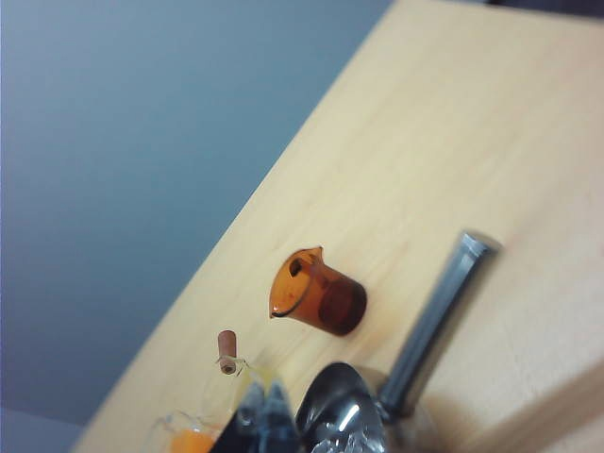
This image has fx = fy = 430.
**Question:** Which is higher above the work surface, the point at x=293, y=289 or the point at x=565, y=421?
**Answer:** The point at x=293, y=289

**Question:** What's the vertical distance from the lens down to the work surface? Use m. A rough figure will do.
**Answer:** 0.22m

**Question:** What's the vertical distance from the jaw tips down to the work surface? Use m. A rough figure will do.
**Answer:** 0.17m

